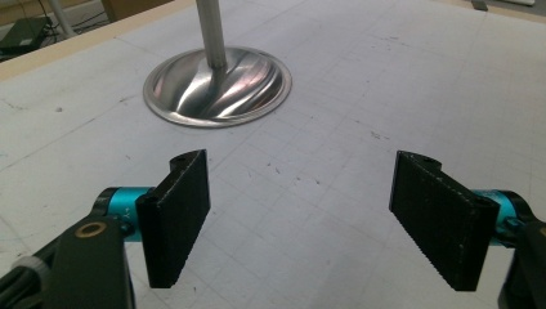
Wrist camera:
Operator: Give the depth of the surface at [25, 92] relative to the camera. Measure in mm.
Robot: 276
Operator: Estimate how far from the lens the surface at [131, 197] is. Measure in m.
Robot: 0.078
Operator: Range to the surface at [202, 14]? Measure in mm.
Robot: 239
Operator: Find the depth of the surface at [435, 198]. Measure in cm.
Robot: 8.1
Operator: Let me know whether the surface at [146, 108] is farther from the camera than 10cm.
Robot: Yep.
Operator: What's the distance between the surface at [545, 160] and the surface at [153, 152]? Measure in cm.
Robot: 31.5
